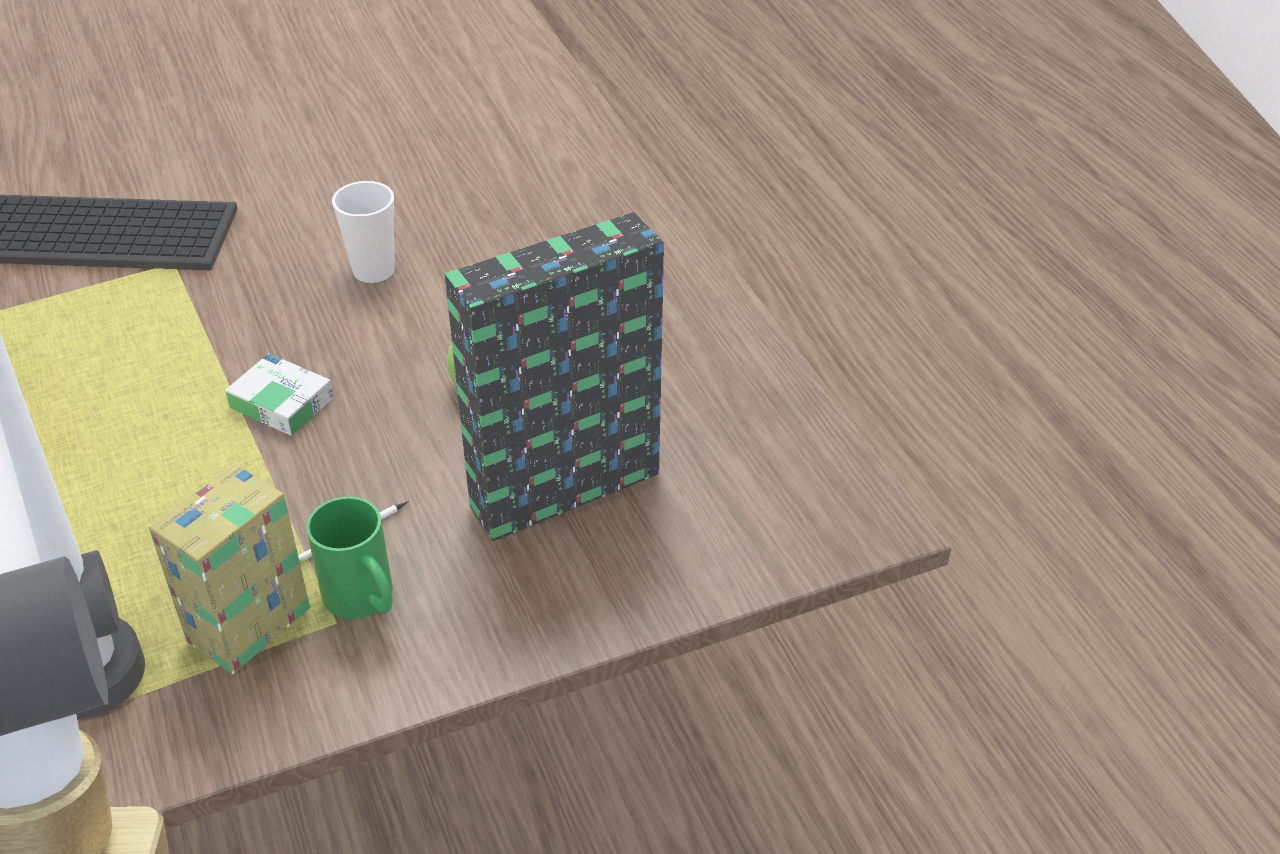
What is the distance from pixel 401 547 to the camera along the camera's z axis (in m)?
1.47

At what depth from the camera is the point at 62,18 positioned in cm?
225.6

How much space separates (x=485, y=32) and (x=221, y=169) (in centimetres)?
49.8

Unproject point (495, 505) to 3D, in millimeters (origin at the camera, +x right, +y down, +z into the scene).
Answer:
(-143, 78, 1440)

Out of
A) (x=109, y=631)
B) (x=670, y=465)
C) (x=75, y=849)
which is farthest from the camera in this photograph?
(x=670, y=465)

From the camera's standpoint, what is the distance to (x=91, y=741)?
752 mm

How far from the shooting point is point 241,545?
1280mm

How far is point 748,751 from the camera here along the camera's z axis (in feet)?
7.18

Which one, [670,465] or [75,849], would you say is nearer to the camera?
[75,849]

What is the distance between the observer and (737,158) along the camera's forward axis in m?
3.35

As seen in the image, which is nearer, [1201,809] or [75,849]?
[75,849]

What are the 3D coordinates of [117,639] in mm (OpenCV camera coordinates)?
(-479, 195, 1335)

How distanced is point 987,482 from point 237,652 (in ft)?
5.27

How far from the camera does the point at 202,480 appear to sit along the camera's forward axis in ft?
5.03

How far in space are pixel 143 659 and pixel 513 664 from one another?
342 mm

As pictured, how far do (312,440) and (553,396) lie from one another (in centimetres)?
33.6

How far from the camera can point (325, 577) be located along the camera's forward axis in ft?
4.48

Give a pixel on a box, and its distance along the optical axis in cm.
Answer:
(559,371), 137.0 cm
